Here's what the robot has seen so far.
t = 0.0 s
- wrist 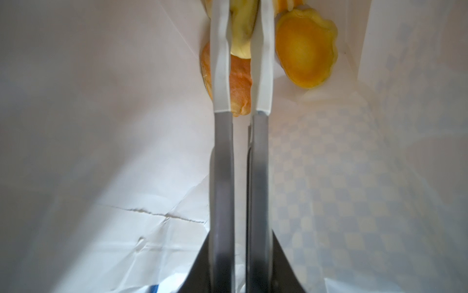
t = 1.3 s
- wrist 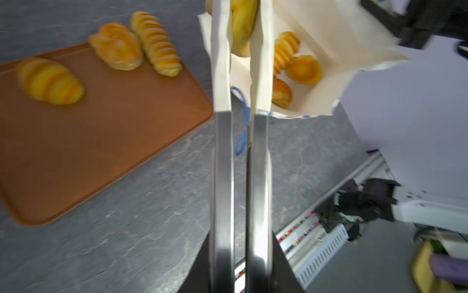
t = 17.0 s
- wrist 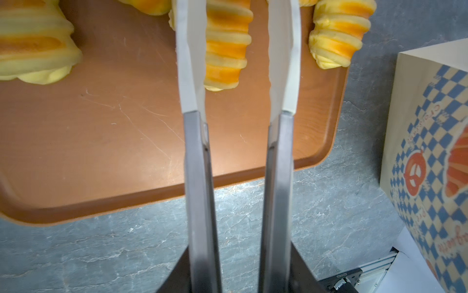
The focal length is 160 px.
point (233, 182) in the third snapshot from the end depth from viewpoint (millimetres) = 71
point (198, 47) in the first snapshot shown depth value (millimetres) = 210
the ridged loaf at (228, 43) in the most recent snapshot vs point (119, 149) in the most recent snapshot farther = point (119, 149) in the most recent snapshot
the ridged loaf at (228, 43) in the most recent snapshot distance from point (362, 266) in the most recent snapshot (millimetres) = 711
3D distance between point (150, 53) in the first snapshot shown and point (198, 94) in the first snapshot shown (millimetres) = 71
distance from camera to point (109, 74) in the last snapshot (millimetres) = 142
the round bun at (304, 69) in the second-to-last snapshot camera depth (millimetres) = 447
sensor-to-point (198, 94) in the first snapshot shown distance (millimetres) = 226
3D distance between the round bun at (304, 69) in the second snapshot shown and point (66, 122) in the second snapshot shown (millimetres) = 540
